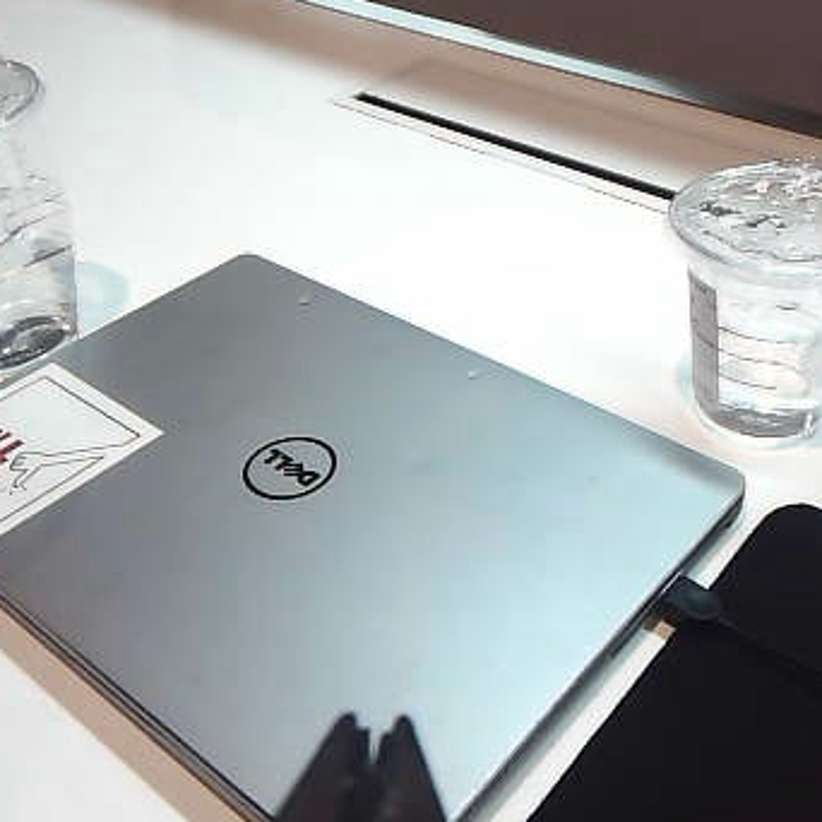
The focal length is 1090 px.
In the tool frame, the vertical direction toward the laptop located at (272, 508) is down.
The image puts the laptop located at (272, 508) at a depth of 45.2 centimeters.
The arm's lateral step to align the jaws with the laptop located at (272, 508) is 8.4 centimeters left.
